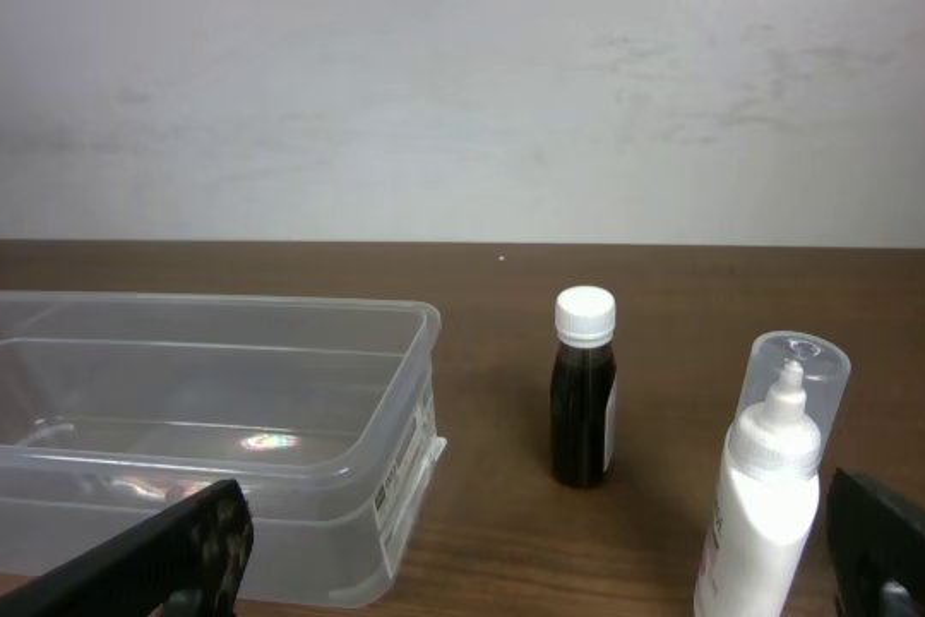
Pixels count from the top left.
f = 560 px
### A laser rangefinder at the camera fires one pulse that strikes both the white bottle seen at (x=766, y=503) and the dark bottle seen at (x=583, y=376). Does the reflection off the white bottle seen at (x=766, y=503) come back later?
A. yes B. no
B.

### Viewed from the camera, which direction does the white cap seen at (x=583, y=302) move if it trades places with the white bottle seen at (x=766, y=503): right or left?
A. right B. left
A.

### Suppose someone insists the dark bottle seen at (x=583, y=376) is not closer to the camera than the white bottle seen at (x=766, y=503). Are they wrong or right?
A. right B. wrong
A.

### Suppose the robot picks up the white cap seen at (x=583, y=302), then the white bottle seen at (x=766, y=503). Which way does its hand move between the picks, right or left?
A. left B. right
B.

